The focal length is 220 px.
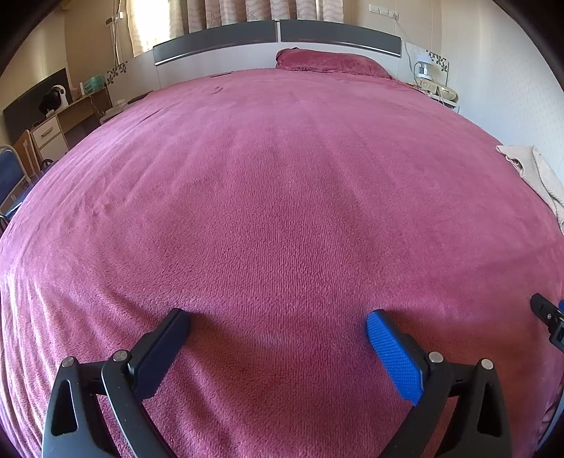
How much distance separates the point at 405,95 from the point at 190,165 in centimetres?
77.1

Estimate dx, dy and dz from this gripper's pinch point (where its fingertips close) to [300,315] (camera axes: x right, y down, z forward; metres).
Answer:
(0.012, -0.001, -0.029)

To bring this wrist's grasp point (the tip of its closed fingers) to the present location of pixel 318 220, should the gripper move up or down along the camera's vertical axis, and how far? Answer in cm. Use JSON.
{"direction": "up", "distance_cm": 5.1}

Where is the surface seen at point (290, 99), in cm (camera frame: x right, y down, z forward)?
(2.5, -28.4, 35.8)

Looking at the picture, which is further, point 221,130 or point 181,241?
point 221,130

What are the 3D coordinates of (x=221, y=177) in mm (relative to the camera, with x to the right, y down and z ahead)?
(-49, -59, 181)

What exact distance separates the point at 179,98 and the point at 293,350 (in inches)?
28.67

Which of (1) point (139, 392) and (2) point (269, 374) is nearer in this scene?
(1) point (139, 392)

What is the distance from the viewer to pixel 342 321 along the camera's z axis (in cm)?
9.8

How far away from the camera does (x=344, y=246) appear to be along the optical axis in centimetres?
12.7

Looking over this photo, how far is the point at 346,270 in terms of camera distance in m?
0.117

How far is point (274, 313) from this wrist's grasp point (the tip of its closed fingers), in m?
0.028

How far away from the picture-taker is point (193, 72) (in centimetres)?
115.9

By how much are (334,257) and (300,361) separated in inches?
2.42

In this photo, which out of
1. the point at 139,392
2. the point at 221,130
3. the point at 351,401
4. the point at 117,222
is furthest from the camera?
the point at 221,130

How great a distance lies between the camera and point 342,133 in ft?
0.774

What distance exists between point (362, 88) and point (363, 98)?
7.97 inches

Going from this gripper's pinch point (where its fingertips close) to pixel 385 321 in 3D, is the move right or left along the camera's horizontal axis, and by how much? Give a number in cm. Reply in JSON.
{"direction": "right", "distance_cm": 4.8}

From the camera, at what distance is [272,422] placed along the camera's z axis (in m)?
0.070

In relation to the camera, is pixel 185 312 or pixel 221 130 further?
pixel 221 130

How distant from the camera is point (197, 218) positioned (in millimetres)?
148

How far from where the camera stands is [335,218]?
0.142 meters

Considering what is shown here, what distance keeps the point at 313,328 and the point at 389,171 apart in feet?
0.541

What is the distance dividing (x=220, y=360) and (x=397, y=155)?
0.251 m

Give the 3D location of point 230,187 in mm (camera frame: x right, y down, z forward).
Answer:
(-38, -46, 169)

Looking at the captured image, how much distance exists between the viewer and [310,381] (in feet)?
0.267

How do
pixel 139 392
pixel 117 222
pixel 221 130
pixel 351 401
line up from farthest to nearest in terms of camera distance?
pixel 221 130 → pixel 117 222 → pixel 351 401 → pixel 139 392
